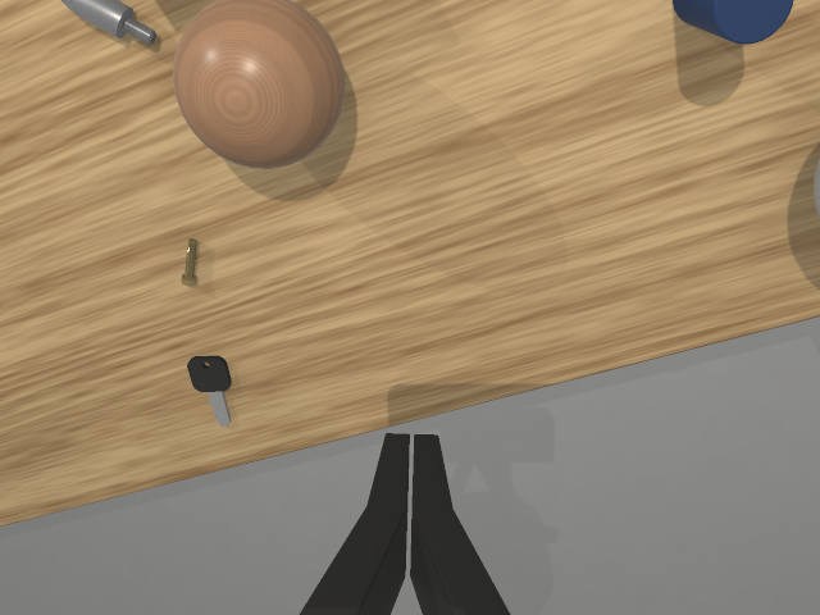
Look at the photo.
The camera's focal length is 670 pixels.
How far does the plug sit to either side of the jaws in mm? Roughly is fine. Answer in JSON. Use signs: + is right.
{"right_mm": -109}
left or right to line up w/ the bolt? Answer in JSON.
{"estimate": "left"}
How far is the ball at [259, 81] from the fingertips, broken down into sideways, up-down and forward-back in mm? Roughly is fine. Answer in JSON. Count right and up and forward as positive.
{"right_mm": -48, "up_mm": 49, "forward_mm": 114}
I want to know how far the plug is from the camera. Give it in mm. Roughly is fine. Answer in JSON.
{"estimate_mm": 239}
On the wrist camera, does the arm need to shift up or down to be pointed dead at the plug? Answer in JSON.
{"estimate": "up"}
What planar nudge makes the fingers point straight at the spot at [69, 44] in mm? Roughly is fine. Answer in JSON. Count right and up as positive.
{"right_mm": -133, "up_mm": 52}
